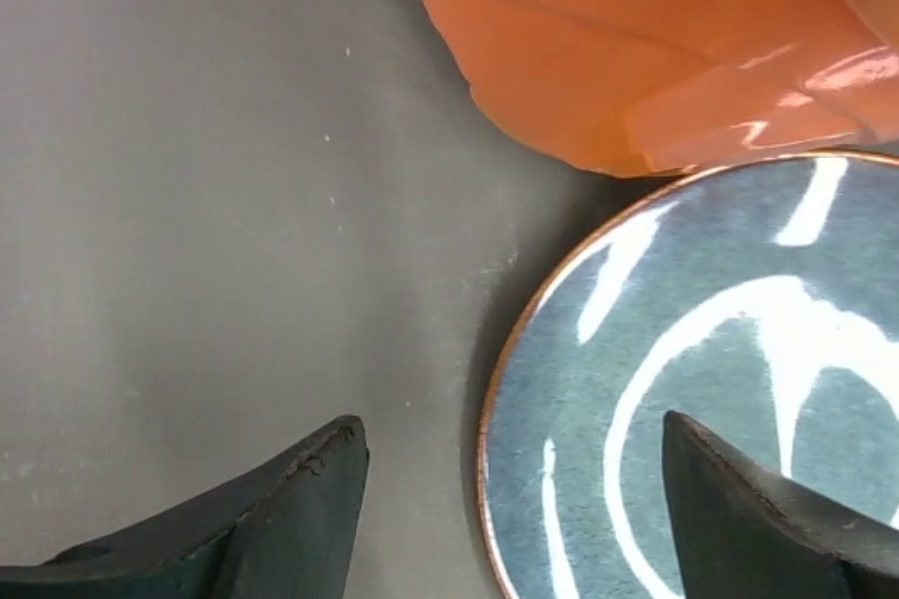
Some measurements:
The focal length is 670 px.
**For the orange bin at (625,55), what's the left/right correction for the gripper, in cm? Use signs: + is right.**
2.1

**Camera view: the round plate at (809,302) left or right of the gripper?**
right

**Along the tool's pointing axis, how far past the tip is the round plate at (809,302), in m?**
0.070

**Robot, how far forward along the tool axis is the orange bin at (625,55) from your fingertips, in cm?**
4.0

